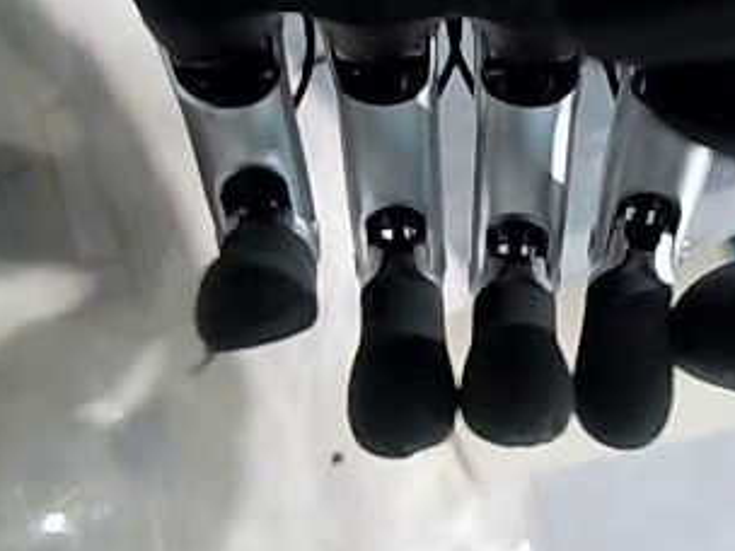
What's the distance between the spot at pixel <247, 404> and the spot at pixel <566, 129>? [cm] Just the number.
10.3
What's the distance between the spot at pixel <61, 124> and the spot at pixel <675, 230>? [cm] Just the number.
11.5
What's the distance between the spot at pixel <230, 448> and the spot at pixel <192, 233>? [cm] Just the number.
5.0
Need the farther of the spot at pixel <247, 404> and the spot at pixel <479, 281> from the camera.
spot at pixel <247, 404>
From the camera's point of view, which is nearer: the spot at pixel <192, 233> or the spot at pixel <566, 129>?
spot at pixel <566, 129>
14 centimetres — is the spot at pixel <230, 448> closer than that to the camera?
Nope.
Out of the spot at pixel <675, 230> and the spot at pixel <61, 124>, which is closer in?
spot at pixel <675, 230>
